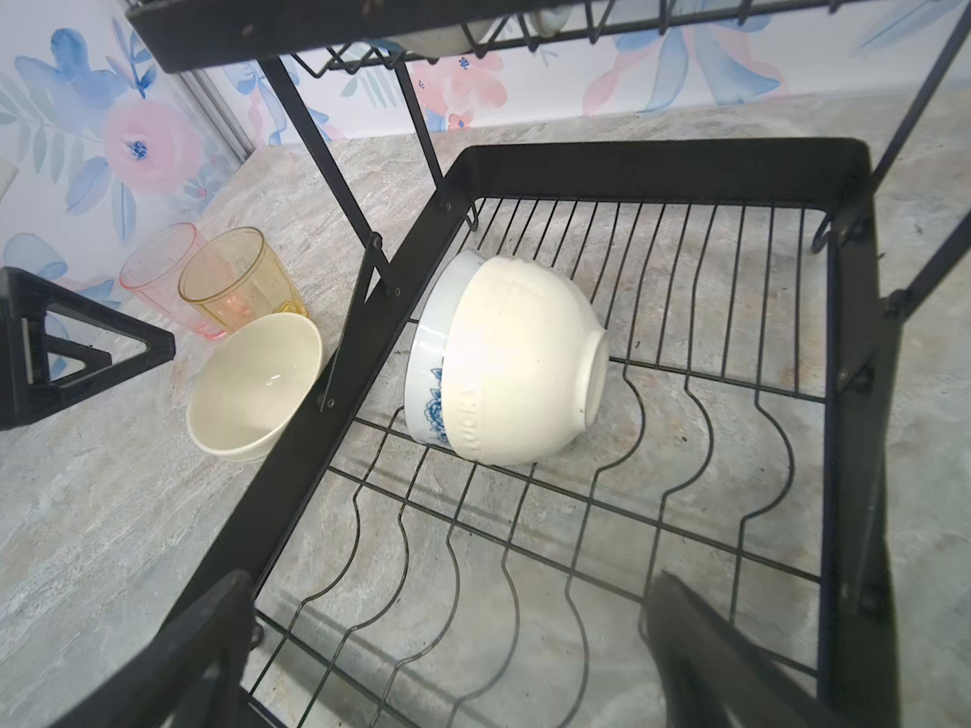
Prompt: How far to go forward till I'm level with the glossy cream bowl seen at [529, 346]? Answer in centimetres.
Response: roughly 10.6cm

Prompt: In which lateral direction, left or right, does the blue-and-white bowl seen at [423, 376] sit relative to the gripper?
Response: left

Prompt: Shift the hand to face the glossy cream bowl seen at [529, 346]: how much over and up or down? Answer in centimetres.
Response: 3.7cm to the right and 1.0cm up

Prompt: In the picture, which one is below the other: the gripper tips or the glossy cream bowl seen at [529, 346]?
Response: the gripper tips

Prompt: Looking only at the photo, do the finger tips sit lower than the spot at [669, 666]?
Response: no

